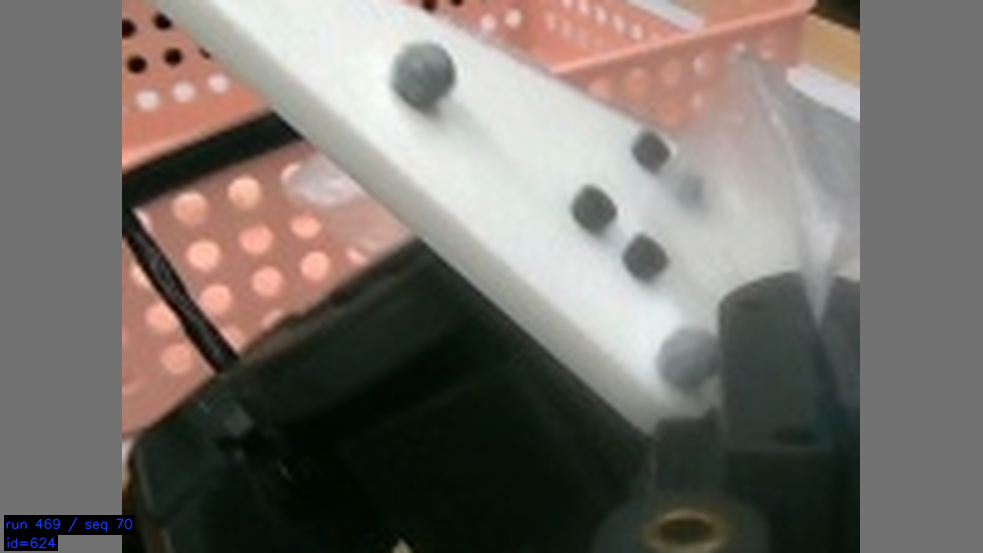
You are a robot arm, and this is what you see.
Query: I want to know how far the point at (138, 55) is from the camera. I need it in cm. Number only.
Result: 49.2
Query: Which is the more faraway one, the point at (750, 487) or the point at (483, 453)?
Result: point at (483, 453)
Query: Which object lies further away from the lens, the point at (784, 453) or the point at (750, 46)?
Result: point at (750, 46)
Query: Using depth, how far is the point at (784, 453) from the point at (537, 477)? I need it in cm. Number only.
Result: 8.2
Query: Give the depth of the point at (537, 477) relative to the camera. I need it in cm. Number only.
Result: 15.5
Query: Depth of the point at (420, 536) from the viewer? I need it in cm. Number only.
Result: 15.2
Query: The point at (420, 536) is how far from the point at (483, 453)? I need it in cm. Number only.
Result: 1.4
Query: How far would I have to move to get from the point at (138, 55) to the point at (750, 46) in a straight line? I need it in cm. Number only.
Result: 26.3
